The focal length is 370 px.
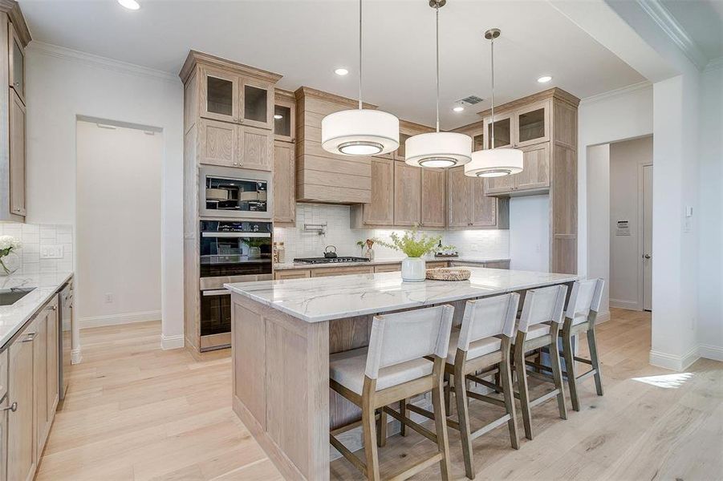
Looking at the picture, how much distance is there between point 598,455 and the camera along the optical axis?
2.05 meters

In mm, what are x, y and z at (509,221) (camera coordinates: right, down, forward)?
(2219, -282, 5566)

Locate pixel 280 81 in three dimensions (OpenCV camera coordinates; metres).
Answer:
(-0.92, -1.80, 4.21)

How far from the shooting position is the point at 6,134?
2.72m

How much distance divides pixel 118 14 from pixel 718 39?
5098 mm

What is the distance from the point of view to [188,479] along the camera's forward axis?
1.90 m

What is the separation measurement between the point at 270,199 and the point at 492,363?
2.81m

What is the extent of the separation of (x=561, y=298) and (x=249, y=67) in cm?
353

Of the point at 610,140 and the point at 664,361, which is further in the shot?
the point at 610,140

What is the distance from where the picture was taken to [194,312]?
3.71m

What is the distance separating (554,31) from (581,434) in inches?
122

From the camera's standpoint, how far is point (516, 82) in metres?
4.20

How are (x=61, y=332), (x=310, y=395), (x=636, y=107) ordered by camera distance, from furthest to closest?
(x=636, y=107) → (x=61, y=332) → (x=310, y=395)

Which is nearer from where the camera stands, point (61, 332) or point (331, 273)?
point (61, 332)

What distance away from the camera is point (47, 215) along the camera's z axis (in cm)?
340

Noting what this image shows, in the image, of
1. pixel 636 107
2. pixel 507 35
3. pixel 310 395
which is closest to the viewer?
pixel 310 395

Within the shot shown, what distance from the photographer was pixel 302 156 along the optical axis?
177 inches

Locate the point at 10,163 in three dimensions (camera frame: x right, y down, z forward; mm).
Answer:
(-2612, -569, 2768)

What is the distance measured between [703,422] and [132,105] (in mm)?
5392

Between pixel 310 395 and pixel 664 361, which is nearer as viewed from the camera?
pixel 310 395

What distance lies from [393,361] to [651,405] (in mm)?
2303

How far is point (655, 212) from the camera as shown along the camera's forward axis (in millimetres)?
3529

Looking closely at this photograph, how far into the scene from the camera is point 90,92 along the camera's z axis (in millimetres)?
3588
